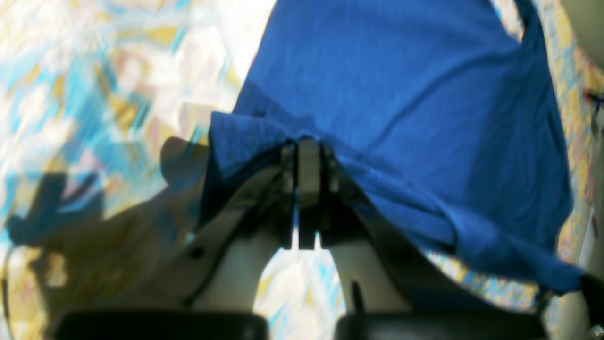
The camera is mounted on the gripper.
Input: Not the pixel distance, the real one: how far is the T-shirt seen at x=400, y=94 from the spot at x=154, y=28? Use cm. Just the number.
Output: 22.5
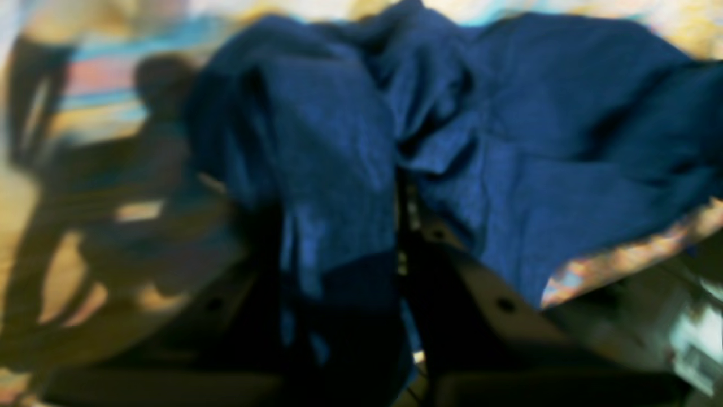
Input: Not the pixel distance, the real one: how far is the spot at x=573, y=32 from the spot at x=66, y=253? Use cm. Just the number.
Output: 19.4
